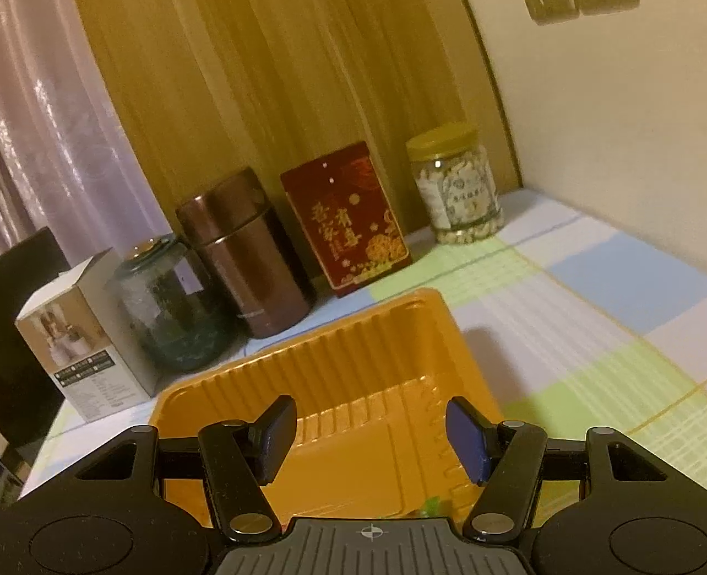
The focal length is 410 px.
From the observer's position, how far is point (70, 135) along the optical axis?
1130 mm

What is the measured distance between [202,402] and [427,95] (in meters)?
0.47

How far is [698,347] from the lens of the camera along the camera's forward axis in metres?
0.23

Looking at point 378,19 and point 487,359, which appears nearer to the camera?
point 487,359

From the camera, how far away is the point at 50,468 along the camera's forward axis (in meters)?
0.41

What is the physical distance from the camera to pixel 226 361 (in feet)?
1.63

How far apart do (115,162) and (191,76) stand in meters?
1.00

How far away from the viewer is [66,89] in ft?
3.47

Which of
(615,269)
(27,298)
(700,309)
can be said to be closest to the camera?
(700,309)

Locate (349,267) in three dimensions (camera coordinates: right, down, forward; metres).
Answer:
(-0.005, -0.025, 0.498)

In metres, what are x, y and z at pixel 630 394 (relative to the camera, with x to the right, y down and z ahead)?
(0.190, 0.072, 0.230)

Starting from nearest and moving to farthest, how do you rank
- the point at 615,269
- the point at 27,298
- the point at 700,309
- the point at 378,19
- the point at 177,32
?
the point at 700,309 < the point at 615,269 < the point at 177,32 < the point at 378,19 < the point at 27,298

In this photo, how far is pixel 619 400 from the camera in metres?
0.23

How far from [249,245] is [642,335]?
0.41 metres

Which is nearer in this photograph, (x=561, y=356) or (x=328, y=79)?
(x=561, y=356)

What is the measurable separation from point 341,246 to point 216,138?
223 mm

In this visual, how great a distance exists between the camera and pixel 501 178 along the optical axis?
58.8 cm

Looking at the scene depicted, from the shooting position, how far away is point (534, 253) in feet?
1.41

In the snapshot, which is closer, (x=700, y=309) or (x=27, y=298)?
(x=700, y=309)

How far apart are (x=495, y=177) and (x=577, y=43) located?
27.3 centimetres

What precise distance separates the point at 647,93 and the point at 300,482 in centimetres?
44.6

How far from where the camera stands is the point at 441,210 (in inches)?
19.54

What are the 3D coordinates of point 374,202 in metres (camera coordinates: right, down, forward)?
(0.024, -0.100, 0.474)
